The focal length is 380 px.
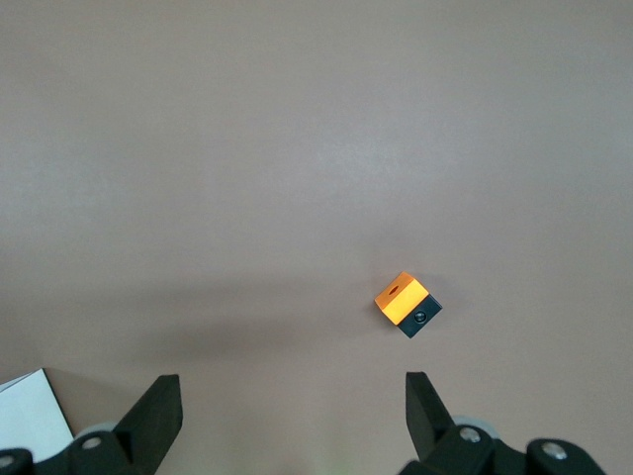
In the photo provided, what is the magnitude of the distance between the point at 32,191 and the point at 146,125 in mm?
224

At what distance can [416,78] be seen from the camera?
63.4 centimetres

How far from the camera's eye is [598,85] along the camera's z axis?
2.102 ft

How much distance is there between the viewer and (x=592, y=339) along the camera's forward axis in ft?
2.23

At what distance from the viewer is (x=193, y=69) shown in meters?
0.62

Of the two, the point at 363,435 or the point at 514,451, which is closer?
the point at 514,451

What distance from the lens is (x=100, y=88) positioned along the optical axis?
0.62 m

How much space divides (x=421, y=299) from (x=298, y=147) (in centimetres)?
31.6

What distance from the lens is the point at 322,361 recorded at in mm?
671

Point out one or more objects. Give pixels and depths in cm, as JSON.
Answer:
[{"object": "orange square block", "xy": [406, 304], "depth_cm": 58.6}]

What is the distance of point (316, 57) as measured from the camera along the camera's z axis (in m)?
0.63

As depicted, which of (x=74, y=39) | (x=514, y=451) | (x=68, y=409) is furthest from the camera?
(x=68, y=409)

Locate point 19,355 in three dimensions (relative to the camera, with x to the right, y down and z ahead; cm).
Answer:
(-51.9, 20.2, 65.6)

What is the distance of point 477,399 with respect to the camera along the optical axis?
683 mm

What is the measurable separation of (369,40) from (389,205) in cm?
27.4

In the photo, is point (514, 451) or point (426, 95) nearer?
point (514, 451)

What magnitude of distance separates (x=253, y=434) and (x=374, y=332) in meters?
0.28

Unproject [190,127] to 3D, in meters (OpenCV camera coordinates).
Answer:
(-0.213, -0.186, 0.633)
